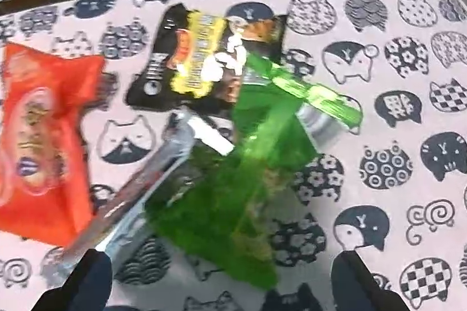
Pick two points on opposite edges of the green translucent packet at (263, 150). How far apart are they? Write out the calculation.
True span ~ 12.4 cm
Edge pixels: (205, 261), (301, 79)
Span in pixels = sqrt((301 - 205)**2 + (261 - 79)**2) = 206 px
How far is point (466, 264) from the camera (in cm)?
19.8
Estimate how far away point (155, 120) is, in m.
0.254
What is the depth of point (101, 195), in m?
0.236
